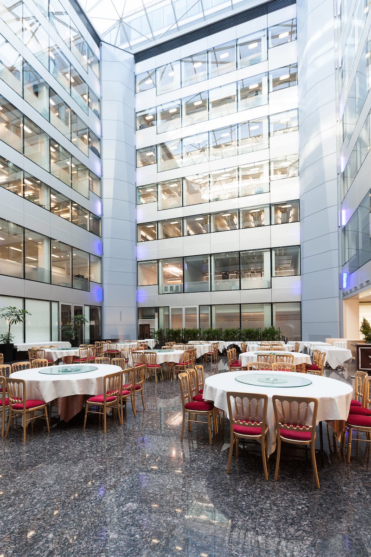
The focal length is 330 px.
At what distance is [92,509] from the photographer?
3.34 m

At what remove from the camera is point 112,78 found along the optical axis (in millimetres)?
22922

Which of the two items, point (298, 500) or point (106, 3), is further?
point (106, 3)

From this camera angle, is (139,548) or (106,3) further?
(106,3)

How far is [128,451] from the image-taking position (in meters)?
4.82

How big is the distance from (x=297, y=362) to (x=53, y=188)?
48.4ft

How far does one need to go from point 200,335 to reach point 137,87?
60.4ft

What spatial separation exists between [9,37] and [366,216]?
16642 mm

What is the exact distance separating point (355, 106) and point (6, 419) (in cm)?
1532

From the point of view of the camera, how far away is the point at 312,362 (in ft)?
42.9

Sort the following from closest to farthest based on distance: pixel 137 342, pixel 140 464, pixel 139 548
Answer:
pixel 139 548 → pixel 140 464 → pixel 137 342

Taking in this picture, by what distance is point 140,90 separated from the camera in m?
24.2

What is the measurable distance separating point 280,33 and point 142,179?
40.3 feet

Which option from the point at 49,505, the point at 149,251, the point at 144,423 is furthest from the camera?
the point at 149,251

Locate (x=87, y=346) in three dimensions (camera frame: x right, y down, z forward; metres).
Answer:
(-4.05, 2.81, 13.81)

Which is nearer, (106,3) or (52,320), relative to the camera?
(52,320)

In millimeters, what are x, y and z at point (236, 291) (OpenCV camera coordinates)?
(3151, 784, 20547)

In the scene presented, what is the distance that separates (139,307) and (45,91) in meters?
13.7

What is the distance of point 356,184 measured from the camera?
1296 centimetres

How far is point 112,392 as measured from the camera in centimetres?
611

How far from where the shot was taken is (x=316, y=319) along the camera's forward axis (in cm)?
1806

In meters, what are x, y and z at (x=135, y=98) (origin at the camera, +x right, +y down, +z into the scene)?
(-3.65, -13.04, 24.25)

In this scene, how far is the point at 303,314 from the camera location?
18859 mm
